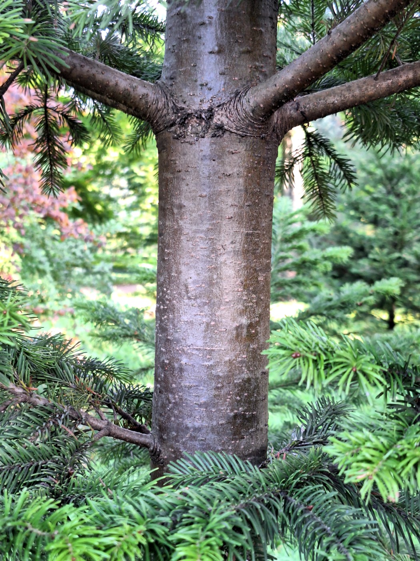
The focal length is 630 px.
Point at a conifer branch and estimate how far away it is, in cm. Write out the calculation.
Position in the image: (117, 88)
Endpoints: (57, 54), (173, 116)
Apparent span = √((173 - 57)² + (116 - 54)²) = 132 px
Physical span ≈ 18.0 cm
Depth = focal length · physical span / apparent span = 630 · 18.0 / 132 = 85.9 cm
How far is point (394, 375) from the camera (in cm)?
70.6
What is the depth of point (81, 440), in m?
0.804
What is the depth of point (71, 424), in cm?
81.6
